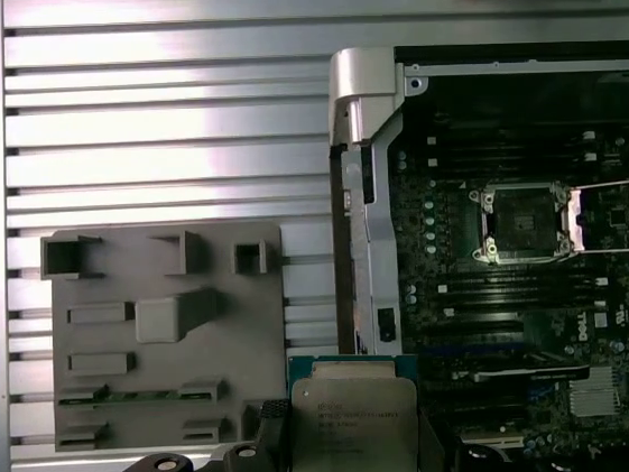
Can you measure the point at <265, 228> to the point at <428, 74>? Use a full sentence. Answer: The 3D distance between the point at <265, 228> and the point at <428, 74> comes to 21.9 centimetres.
How far off is the socket from whoever took this picture? Use a full sentence. Answer: In camera coordinates, the socket has a depth of 41.1 centimetres.
From the camera, how far is the cpu? Use a full sentence. Answer: In this image, the depth of the cpu is roughly 14.7 centimetres.
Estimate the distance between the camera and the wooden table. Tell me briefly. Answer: I don't see any wooden table in this image.
